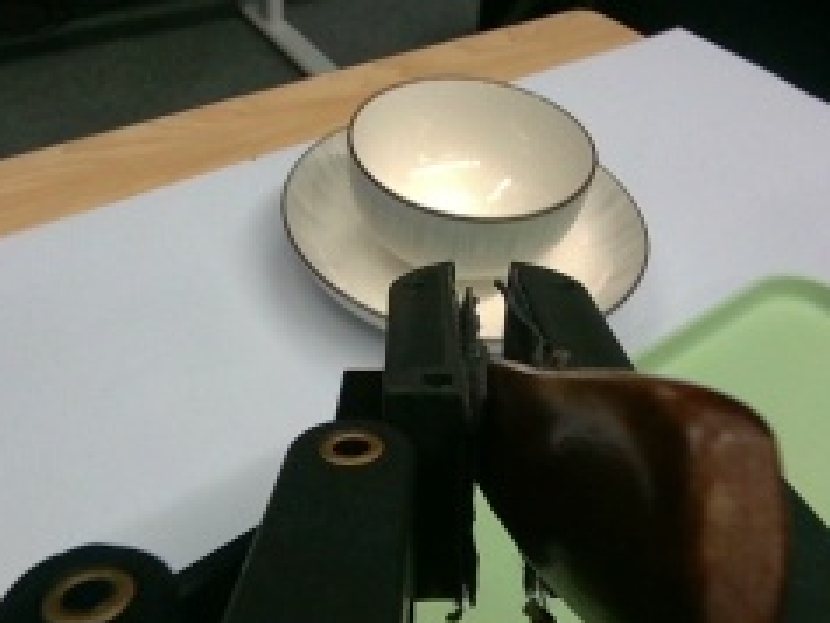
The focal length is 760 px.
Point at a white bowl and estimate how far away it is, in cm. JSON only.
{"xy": [474, 155], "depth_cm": 39.5}
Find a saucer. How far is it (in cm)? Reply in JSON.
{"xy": [597, 257], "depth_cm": 38.5}
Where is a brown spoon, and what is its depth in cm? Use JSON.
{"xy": [635, 488], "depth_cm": 5.9}
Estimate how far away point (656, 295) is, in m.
0.39
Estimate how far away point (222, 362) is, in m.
0.33
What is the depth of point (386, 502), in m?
0.07
